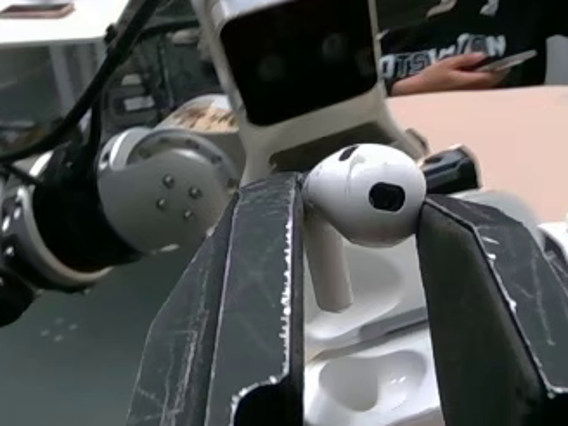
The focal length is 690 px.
[request] the depth at the earbud seen at column 366, row 189 (metres)? Answer in a sentence.
[reply] Along the camera's viewing axis, the earbud seen at column 366, row 189 is 0.098 m out.
[request] What depth would a depth sensor at the camera report for pixel column 122, row 201 (metres)? Answer in a sentence.
[reply] From where the picture was taken, pixel column 122, row 201 is about 0.287 m away.
[request] Looking at this photo, what's the depth of pixel column 38, row 160 (metres)? Answer in a sentence.
[reply] Measured from the camera, pixel column 38, row 160 is 0.319 m away.
[request] At what distance from the camera does pixel column 236, row 0 appear (metres)? Answer in a sentence.
[reply] Seen from the camera, pixel column 236, row 0 lies at a depth of 0.165 m.
[request] Pixel column 154, row 348 and pixel column 421, row 11: which one is nearer to the camera? Answer in a sentence.
[reply] Of pixel column 154, row 348 and pixel column 421, row 11, the lower depth value goes to pixel column 154, row 348.
[request] What's the camera depth reading for pixel column 345, row 45 (metres)? Answer in a sentence.
[reply] Seen from the camera, pixel column 345, row 45 lies at a depth of 0.178 m.
